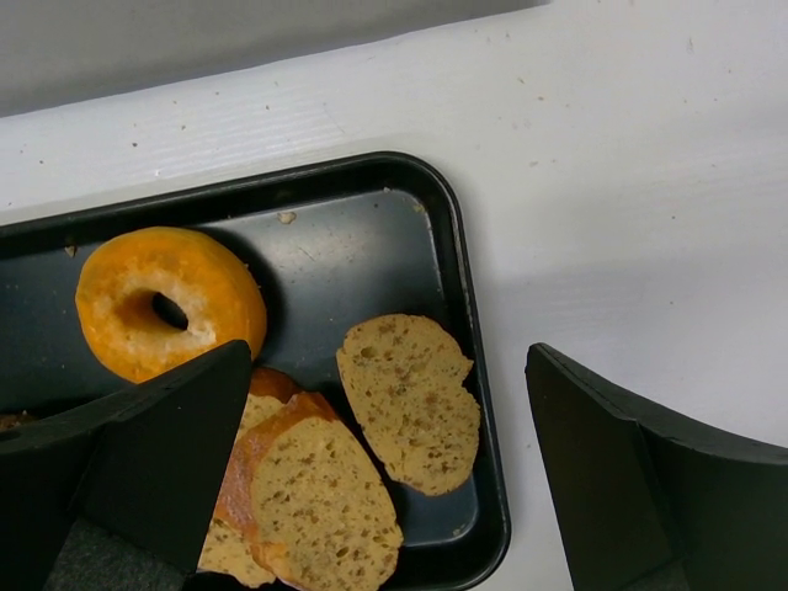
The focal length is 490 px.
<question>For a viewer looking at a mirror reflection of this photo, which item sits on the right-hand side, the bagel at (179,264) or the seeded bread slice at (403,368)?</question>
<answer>The bagel</answer>
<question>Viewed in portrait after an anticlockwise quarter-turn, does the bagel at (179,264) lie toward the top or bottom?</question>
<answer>Bottom</answer>
